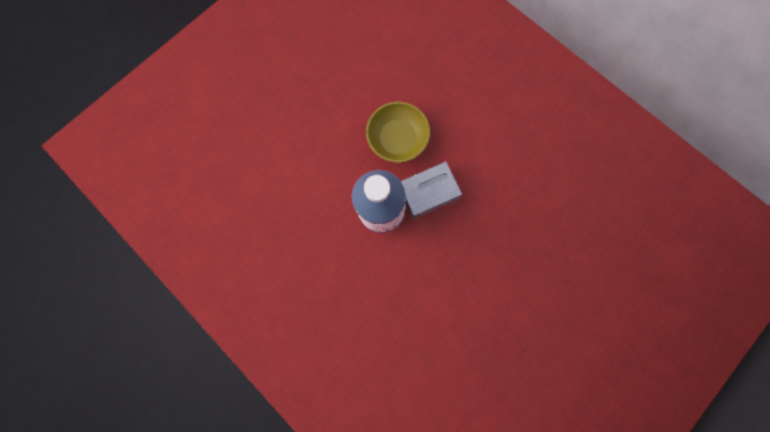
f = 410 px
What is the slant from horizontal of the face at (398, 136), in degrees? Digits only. 0
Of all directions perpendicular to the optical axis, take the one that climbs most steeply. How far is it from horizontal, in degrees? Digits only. 10
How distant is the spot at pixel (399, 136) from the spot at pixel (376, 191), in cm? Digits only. 20
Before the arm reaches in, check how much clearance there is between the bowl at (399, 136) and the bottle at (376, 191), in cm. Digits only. 4
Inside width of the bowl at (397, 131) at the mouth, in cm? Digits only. 9
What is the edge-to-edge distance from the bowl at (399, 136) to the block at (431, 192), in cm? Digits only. 3
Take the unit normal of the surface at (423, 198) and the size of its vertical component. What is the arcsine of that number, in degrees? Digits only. 90
